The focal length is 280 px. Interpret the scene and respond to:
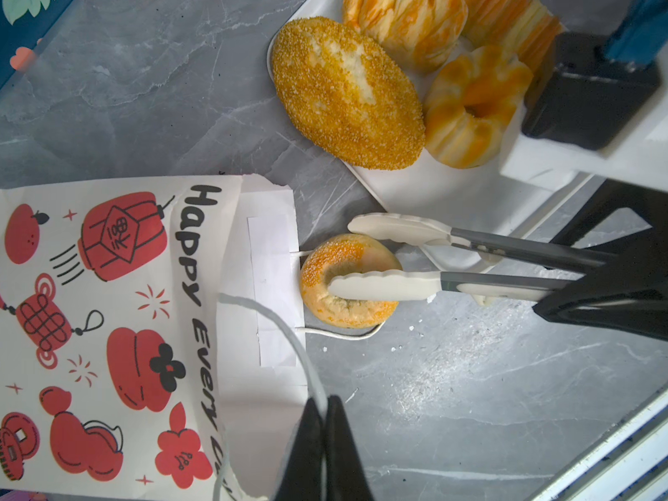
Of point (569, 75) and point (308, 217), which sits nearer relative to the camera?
point (569, 75)

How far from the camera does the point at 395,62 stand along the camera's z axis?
276mm

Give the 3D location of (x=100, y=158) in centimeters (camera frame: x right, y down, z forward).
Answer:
(-27.7, -10.2, 32.5)

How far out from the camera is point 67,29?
0.337 m

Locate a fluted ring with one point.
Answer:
(475, 108)

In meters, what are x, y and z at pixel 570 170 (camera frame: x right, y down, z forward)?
(0.098, -0.031, 0.119)

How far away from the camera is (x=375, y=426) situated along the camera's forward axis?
11.30 inches

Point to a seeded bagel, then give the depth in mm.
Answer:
(332, 251), 256 mm

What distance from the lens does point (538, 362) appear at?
27.3cm

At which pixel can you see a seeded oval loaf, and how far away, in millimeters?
(345, 90), 227 millimeters

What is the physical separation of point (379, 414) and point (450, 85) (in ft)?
0.969

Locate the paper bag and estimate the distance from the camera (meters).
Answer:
(94,324), 0.163 meters

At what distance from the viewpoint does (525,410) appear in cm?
27.3

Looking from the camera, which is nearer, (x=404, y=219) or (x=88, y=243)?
(x=88, y=243)

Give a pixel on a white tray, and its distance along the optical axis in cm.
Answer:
(418, 190), 28.3 cm

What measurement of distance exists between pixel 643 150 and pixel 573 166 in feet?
0.061

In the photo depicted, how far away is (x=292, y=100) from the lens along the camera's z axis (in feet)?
0.810

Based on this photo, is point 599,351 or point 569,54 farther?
point 599,351

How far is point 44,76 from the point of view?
1.107 feet

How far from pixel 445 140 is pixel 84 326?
0.294m

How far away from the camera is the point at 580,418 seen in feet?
0.879

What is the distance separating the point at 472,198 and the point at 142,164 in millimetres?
362

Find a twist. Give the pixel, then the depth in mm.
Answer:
[410, 26], 244 mm
